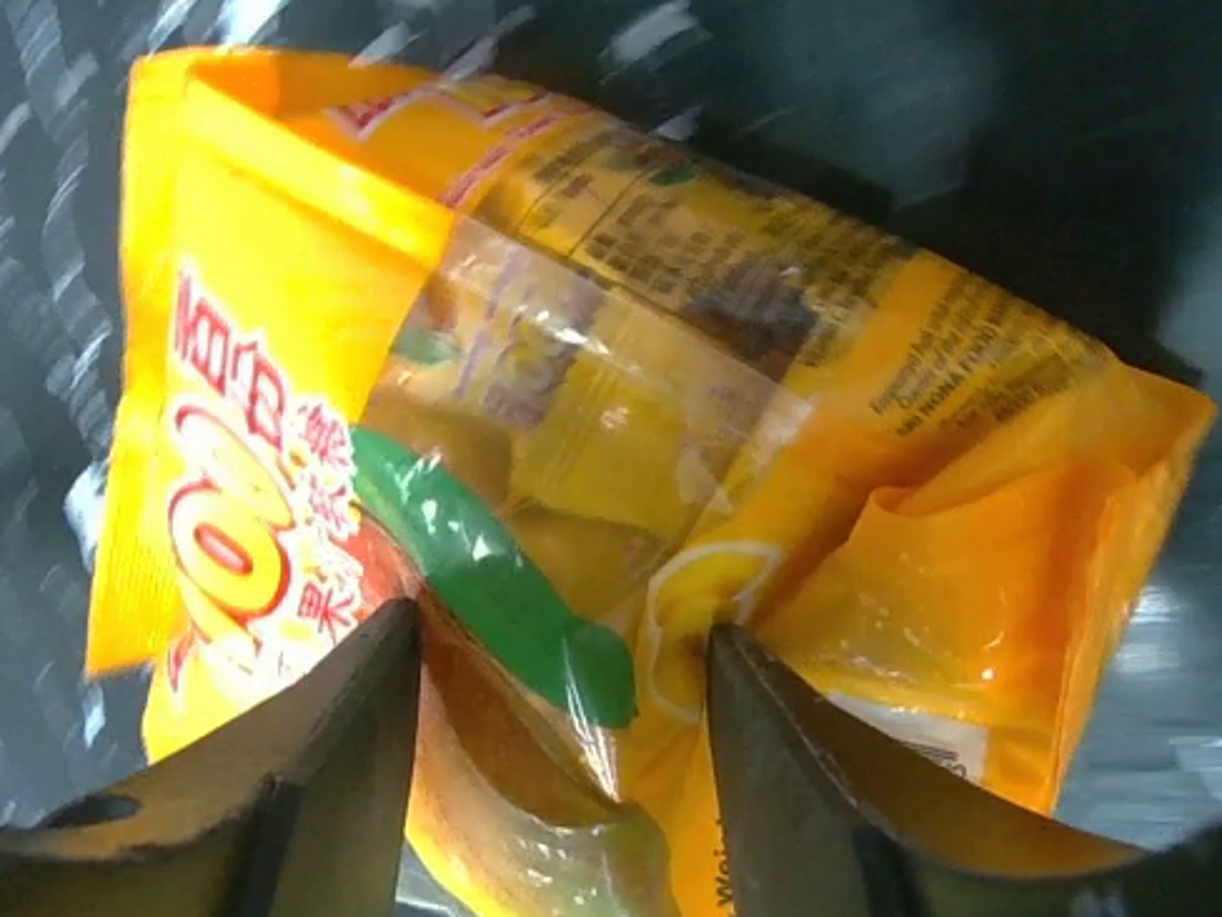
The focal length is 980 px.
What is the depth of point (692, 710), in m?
0.13
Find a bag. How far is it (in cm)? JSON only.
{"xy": [487, 357], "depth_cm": 12.8}
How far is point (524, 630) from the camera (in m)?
0.13
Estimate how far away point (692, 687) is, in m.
0.13
